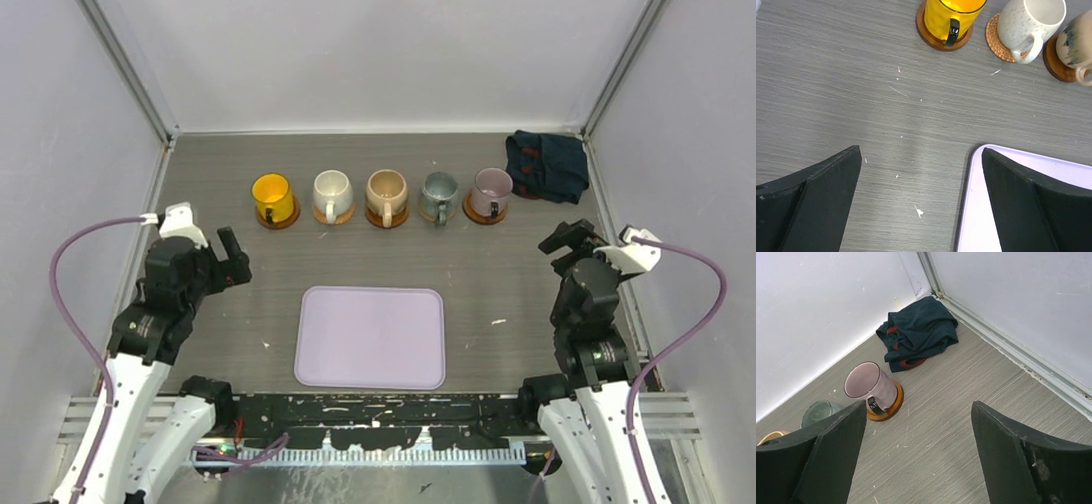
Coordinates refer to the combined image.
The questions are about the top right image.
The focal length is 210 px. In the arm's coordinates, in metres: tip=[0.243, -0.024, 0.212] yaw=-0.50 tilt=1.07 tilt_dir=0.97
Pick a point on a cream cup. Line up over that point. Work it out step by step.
Cream cup: at (1029, 21)
Going straight down, the gripper lands at: (899, 157)
Gap right in the image ≈ 0.186 m
Gap up in the image ≈ 0.211 m
Image right, in the arm's axes = (cos(yaw), sin(yaw)) = (cos(-0.50), sin(-0.50)) = (0.878, -0.479)
Image up, in the arm's axes = (-sin(yaw), cos(yaw)) = (0.479, 0.878)
Move = gap right × image right + gap up × image up = 0.186 × (0.878, -0.479) + 0.211 × (0.479, 0.878) = (0.264, 0.096) m
New position = tip + move = (0.243, -0.024) + (0.264, 0.096) = (0.507, 0.072) m
Distance to move = √(0.264² + 0.096²) = 0.281 m
Lined up to begin with (within 0.02 m)? 0.281 ≥ 0.02, so no
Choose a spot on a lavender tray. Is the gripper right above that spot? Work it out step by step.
Lavender tray: at (976, 210)
Going straight down, the gripper lands at: (899, 157)
Gap right in the image ≈ 0.135 m
Gap up in the image ≈ -0.087 m
Image right, in the arm's axes = (cos(yaw), sin(yaw)) = (cos(-0.50), sin(-0.50)) = (0.878, -0.479)
Image up, in the arm's axes = (-sin(yaw), cos(yaw)) = (0.479, 0.878)
Move = gap right × image right + gap up × image up = 0.135 × (0.878, -0.479) + (-0.087) × (0.479, 0.878) = (0.077, -0.141) m
New position = tip + move = (0.243, -0.024) + (0.077, -0.141) = (0.320, -0.165) m
Distance to move = √(0.077² + (-0.141)²) = 0.161 m
Lined up (within 0.02 m)? 0.161 ≥ 0.02, so no
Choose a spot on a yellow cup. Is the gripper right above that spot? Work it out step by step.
Yellow cup: at (952, 10)
Going straight down, the gripper lands at: (899, 157)
Gap right in the image ≈ 0.060 m
Gap up in the image ≈ 0.205 m
Image right, in the arm's axes = (cos(yaw), sin(yaw)) = (cos(-0.50), sin(-0.50)) = (0.878, -0.479)
Image up, in the arm's axes = (-sin(yaw), cos(yaw)) = (0.479, 0.878)
Move = gap right × image right + gap up × image up = 0.060 × (0.878, -0.479) + 0.205 × (0.479, 0.878) = (0.151, 0.151) m
New position = tip + move = (0.243, -0.024) + (0.151, 0.151) = (0.394, 0.127) m
Distance to move = √(0.151² + 0.151²) = 0.214 m
Lined up (within 0.02 m)? 0.214 ≥ 0.02, so no
